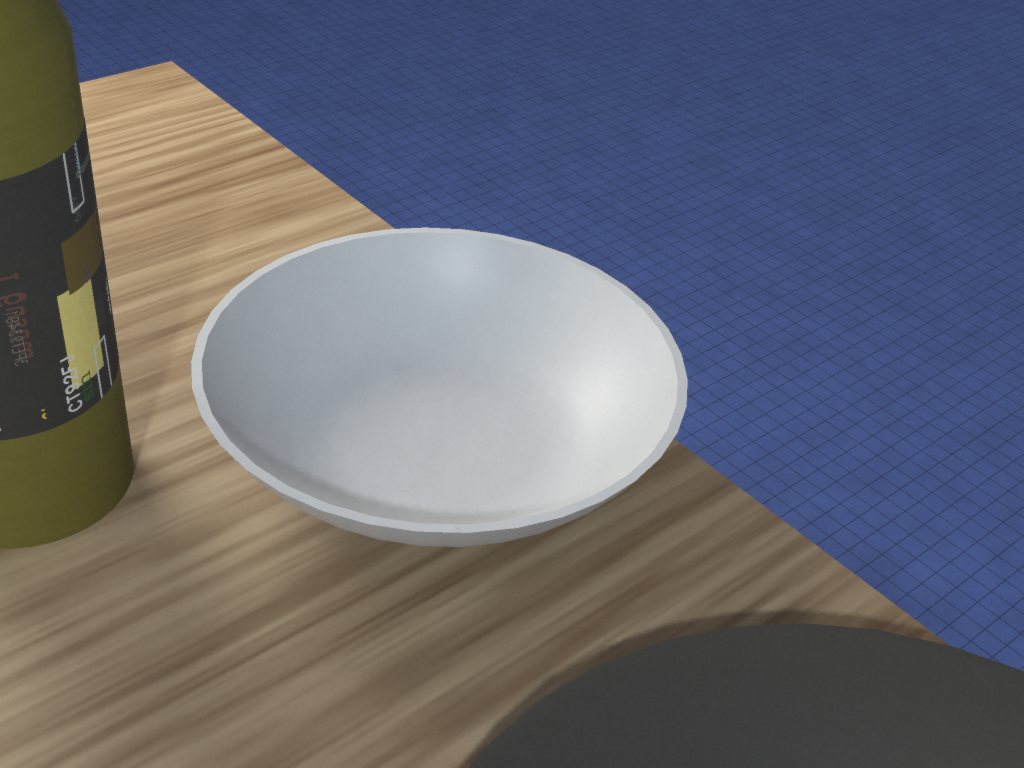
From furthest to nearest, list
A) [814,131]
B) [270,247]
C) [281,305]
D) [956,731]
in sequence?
[814,131] > [270,247] > [281,305] > [956,731]

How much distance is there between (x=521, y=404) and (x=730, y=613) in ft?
0.333

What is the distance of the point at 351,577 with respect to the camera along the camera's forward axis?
358 millimetres

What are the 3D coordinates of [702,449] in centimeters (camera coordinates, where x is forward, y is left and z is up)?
(164.9, -24.7, -8.5)

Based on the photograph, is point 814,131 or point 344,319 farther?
point 814,131

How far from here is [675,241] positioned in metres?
2.048

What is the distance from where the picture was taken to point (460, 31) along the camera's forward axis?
263.2 centimetres

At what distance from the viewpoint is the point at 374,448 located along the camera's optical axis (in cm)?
39.5

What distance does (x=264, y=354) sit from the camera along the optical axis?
40.3 cm

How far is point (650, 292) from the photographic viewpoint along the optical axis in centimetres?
192.6

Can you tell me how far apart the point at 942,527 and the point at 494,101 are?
1.223 m

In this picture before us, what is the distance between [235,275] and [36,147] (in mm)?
178

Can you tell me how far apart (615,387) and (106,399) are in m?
0.156

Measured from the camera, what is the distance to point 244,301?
0.402 m

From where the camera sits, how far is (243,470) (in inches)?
15.32

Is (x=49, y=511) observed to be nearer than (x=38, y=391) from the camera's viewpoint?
No

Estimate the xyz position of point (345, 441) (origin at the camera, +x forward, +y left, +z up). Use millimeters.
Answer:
(397, 52, -18)
